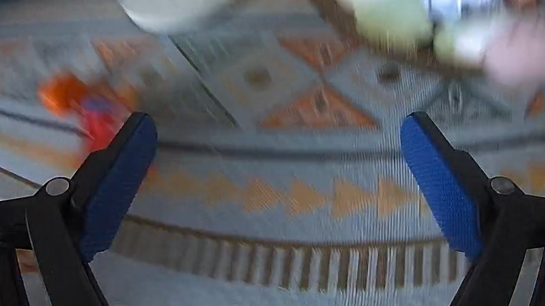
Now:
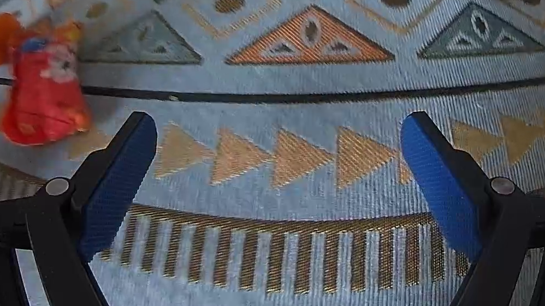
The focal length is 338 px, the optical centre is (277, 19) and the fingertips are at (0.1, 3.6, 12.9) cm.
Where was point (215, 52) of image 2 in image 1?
[246, 117]
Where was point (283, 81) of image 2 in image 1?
[297, 142]
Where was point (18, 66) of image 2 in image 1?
[82, 119]
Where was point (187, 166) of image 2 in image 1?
[225, 201]
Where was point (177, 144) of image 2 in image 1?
[219, 186]
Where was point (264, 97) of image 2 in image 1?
[283, 154]
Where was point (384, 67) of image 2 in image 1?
[373, 134]
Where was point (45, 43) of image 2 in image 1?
[106, 102]
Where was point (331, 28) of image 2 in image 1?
[335, 101]
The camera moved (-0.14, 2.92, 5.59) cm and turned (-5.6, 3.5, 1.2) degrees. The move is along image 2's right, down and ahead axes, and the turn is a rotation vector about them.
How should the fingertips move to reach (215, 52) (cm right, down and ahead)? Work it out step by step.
In image 1: (246, 117)
Lens distortion: too large to triangulate
Depth by eye ≈ 17.7 cm
Right of the camera = (x − centre x) × depth ÷ focal length = (215 − 277) × 17.7 ÷ 338 = -3.2 cm
Down from the camera = (y − centre y) × depth ÷ focal length = (52 − 19) × 17.7 ÷ 338 = 1.7 cm
From the fingertips = (right, down, depth) − fingertips = (-3.2, 1.7, 17.7) − (0.1, 3.6, 12.9) = (-3.3, -1.9, 4.8) cm
Between the fingers? no
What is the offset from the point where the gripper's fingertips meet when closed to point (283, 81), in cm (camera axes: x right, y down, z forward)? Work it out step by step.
In image 1: (297, 142)
Lens distortion: too large to triangulate
Depth by eye ≈ 16.0 cm
Right of the camera = (x − centre x) × depth ÷ focal length = (283 − 277) × 16.0 ÷ 338 = 0.3 cm
Down from the camera = (y − centre y) × depth ÷ focal length = (81 − 19) × 16.0 ÷ 338 = 2.9 cm
From the fingertips = (right, down, depth) − fingertips = (0.3, 2.9, 16.0) − (0.1, 3.6, 12.9) = (0.2, -0.7, 3.1) cm
Between the fingers? no
